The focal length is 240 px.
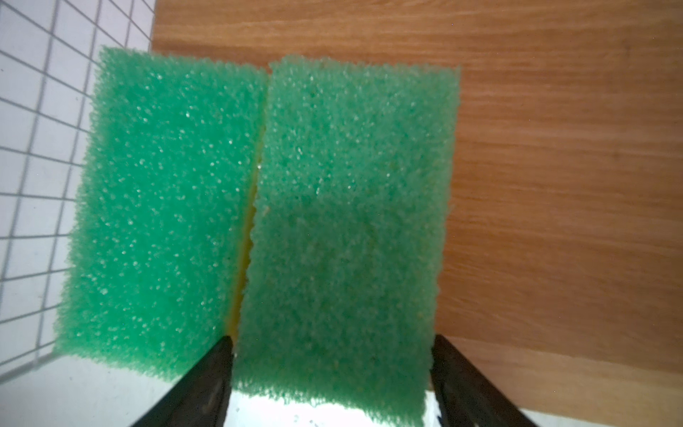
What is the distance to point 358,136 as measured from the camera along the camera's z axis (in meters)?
0.084

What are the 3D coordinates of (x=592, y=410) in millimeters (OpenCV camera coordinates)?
(102, 71, 93)

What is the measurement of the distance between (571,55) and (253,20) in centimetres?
13.7

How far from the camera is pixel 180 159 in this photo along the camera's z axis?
9.0 centimetres

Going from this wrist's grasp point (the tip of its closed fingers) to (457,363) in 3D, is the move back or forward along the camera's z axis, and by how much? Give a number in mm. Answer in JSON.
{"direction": "back", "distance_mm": 18}

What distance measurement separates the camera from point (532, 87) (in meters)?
0.098

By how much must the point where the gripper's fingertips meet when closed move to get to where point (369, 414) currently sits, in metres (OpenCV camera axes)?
(0.013, 0.013, -0.014)

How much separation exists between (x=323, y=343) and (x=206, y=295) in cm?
4.6

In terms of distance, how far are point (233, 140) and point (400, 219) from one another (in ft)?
0.219

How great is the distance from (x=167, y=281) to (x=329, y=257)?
0.204 ft

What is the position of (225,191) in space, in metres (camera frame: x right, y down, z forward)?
(-0.039, -0.007, 0.090)

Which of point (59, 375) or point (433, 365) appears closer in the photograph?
point (433, 365)

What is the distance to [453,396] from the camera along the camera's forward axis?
3.15 inches

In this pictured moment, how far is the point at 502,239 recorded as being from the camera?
9.7 cm

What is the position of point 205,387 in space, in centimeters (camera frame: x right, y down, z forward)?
(-3.9, 5.1, 7.4)

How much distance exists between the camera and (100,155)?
0.092 m

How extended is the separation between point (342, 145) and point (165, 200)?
0.069 meters

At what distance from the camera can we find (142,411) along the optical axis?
12.5 centimetres

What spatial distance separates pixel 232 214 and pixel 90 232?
0.057 metres

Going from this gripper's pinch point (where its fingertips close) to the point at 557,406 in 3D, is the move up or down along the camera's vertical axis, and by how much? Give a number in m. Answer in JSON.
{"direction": "down", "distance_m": 0.021}

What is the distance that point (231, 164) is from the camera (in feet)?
0.295

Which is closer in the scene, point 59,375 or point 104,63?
point 104,63

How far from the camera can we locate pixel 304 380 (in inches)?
3.25

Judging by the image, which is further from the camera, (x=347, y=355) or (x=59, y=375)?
(x=59, y=375)

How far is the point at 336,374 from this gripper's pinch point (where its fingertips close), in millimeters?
13
